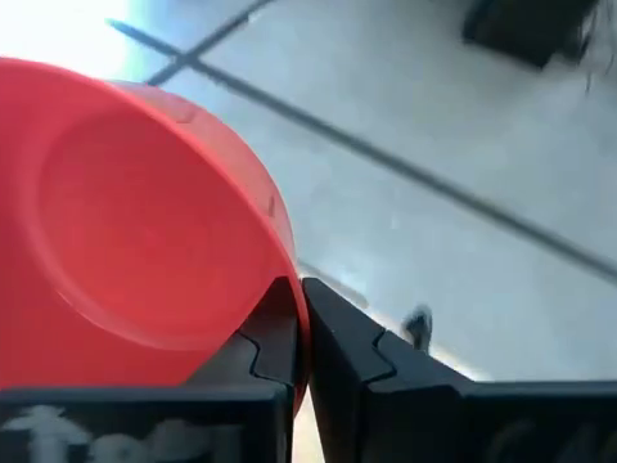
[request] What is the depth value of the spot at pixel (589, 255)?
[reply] 1.72 metres
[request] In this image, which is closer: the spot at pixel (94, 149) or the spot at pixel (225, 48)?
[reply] the spot at pixel (94, 149)
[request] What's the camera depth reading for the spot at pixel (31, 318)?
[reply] 0.13 metres
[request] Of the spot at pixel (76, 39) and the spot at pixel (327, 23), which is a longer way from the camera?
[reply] the spot at pixel (327, 23)
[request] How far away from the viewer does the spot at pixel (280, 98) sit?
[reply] 1.95 metres
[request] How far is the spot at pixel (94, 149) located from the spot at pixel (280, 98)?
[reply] 1.92 metres
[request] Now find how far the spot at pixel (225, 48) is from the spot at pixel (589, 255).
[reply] 1.87 metres
